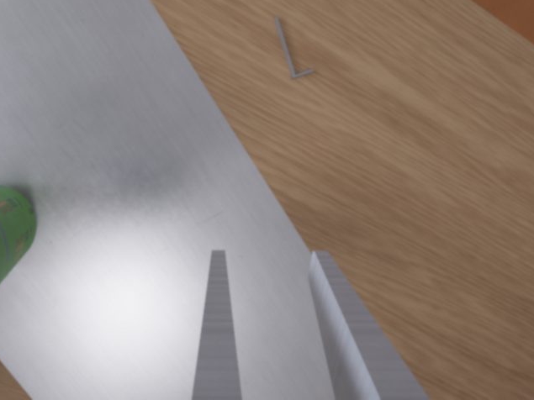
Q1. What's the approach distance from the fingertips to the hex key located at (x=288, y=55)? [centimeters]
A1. approx. 20.8 centimeters

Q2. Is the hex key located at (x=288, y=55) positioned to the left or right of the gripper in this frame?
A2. right

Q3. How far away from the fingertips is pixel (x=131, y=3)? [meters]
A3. approx. 0.221 meters

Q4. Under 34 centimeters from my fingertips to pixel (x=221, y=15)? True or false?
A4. true

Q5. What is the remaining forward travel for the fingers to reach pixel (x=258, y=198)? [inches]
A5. approx. 6.4 inches

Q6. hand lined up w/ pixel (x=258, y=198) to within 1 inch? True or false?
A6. false

